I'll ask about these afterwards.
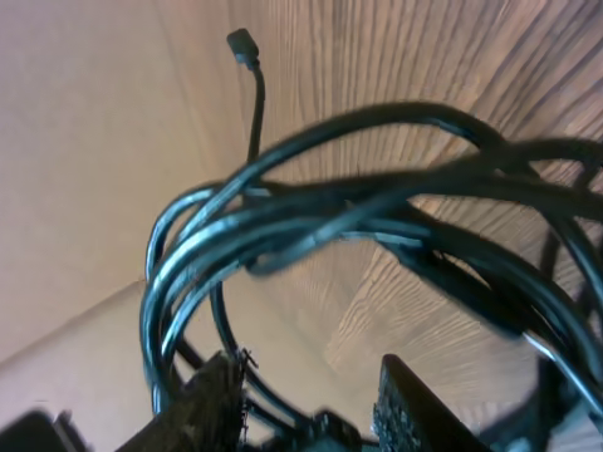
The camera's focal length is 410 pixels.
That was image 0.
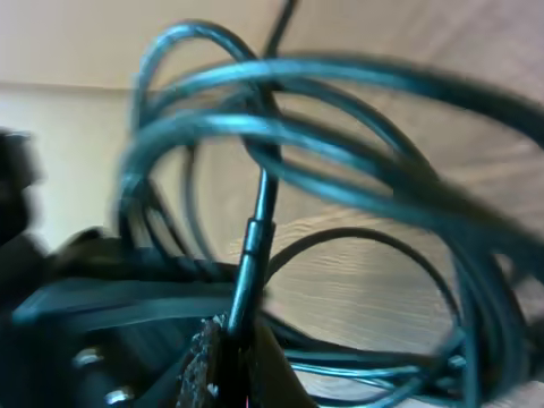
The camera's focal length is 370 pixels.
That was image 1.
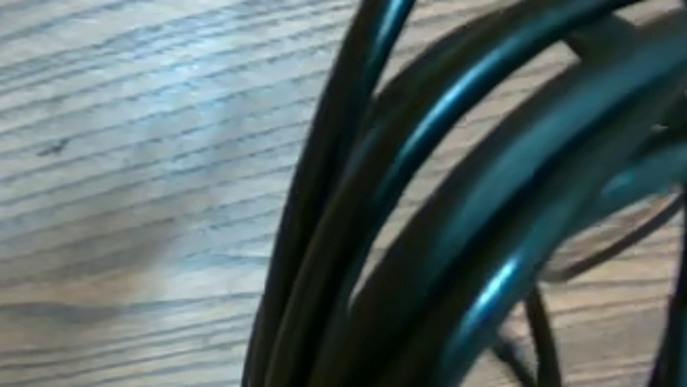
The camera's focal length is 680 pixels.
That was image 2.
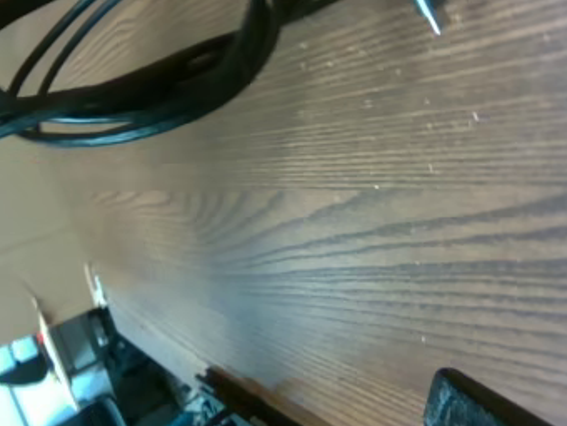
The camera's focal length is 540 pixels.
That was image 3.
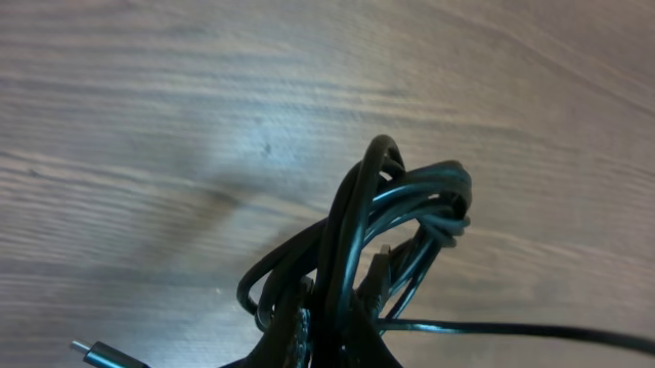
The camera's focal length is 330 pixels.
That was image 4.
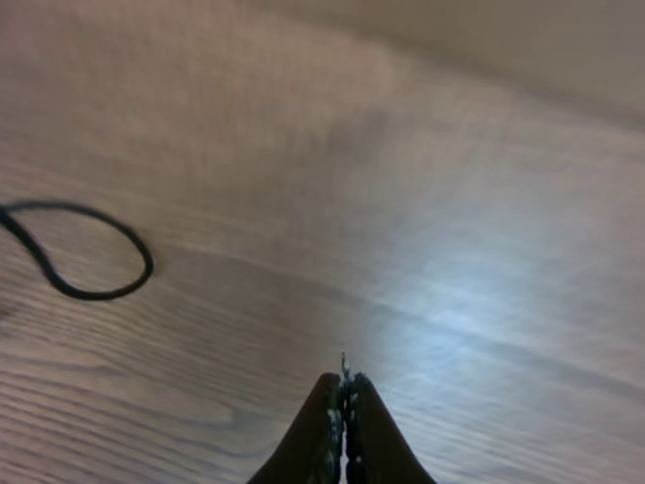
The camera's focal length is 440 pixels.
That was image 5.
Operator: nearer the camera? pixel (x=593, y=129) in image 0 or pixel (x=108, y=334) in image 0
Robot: Pixel (x=593, y=129) in image 0 is closer to the camera.
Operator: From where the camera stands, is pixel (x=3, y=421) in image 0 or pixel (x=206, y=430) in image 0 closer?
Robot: Pretty sure it's pixel (x=206, y=430) in image 0.
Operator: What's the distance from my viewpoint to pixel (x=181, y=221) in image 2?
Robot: Depth: 0.230 m.
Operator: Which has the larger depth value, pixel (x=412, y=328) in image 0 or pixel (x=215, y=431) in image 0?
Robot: Farther: pixel (x=412, y=328) in image 0
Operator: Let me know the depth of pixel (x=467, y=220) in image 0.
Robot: Estimated at 0.242 m.
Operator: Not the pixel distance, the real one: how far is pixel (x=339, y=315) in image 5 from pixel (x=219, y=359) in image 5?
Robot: About 0.078 m.
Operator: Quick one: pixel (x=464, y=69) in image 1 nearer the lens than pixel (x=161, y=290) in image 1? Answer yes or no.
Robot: No
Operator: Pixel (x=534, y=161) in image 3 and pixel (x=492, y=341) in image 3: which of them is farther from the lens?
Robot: That's pixel (x=492, y=341) in image 3.
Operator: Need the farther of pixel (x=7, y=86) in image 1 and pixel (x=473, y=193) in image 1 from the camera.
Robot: That would be pixel (x=7, y=86) in image 1.
